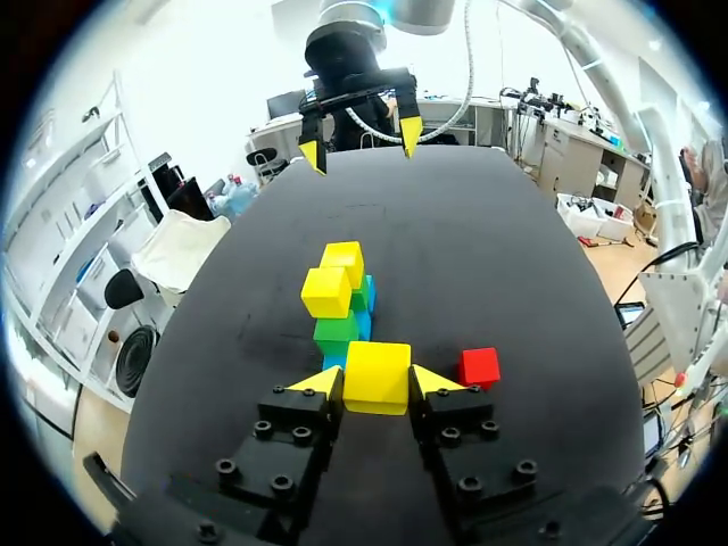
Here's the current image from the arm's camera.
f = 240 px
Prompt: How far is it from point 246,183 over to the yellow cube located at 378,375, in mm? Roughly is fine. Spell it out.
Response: Two thousand one hundred fifty-seven millimetres.

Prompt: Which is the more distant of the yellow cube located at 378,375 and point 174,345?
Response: Point 174,345.

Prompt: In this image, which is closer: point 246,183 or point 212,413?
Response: Point 212,413.

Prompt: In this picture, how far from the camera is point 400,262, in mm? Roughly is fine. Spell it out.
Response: Three hundred fifteen millimetres.

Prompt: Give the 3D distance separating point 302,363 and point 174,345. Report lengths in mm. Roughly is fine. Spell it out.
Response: Two hundred thirty millimetres.

